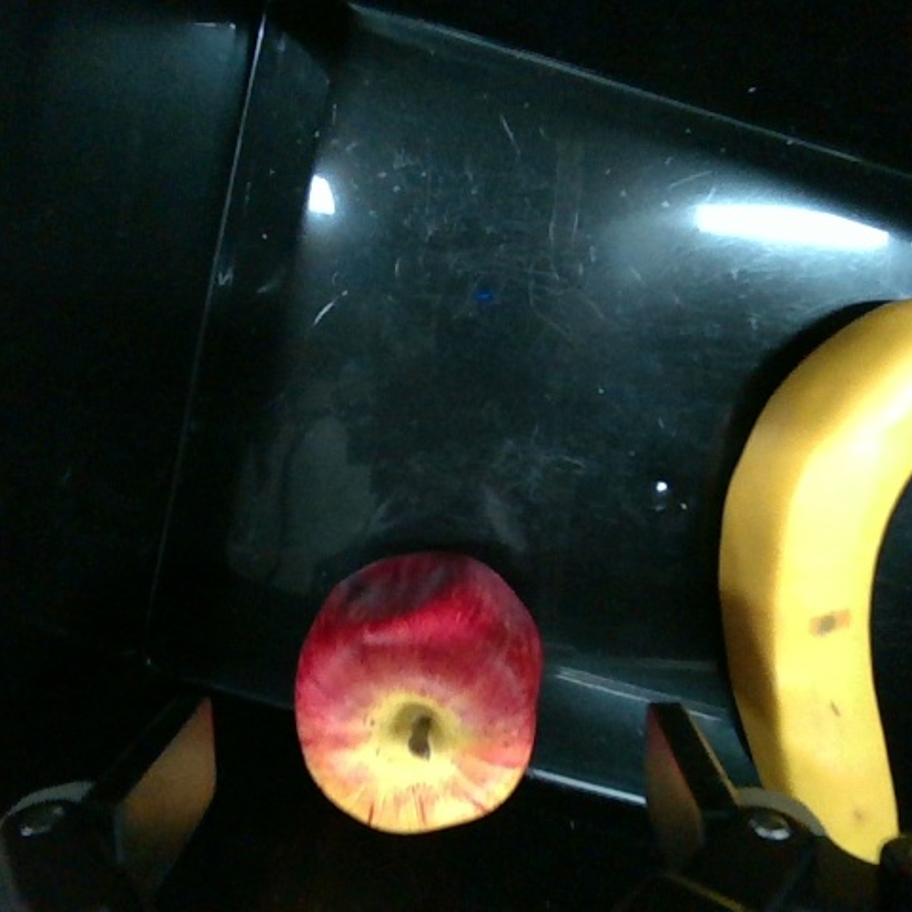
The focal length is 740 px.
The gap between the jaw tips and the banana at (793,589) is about 10.4 centimetres.
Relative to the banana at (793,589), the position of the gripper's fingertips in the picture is lower.
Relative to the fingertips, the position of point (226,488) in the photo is higher.
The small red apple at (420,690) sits 1.7 centimetres from the gripper's fingertips.
